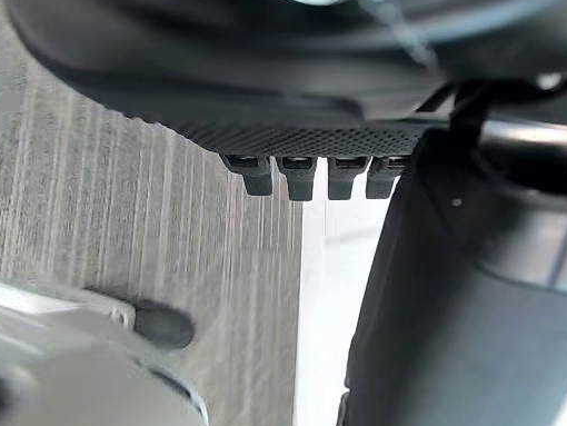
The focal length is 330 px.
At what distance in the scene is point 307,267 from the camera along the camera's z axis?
678 millimetres

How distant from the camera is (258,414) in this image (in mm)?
616

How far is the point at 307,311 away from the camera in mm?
655

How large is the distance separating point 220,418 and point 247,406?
0.05 m

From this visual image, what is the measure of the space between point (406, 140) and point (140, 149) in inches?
23.56

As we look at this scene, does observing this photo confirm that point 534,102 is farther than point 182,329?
No

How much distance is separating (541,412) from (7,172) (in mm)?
638

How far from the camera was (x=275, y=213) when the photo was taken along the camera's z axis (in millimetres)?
693

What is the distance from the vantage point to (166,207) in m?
0.60

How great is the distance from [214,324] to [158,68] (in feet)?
1.98

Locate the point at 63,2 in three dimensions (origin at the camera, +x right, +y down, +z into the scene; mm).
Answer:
(-27, -26, 46)

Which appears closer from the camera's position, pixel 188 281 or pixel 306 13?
pixel 306 13

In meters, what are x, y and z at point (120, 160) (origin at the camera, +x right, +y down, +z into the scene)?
(-0.263, -0.084, 0.582)

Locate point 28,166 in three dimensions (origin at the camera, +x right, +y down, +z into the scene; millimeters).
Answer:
(-365, -65, 526)

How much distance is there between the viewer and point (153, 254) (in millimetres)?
579

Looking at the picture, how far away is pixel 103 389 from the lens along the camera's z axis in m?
0.15

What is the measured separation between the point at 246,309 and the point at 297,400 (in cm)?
21.4

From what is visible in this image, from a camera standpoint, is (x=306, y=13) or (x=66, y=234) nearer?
(x=306, y=13)

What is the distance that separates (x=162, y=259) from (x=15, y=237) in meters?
0.19

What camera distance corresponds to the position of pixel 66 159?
0.55m

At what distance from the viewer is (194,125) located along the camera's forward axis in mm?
71
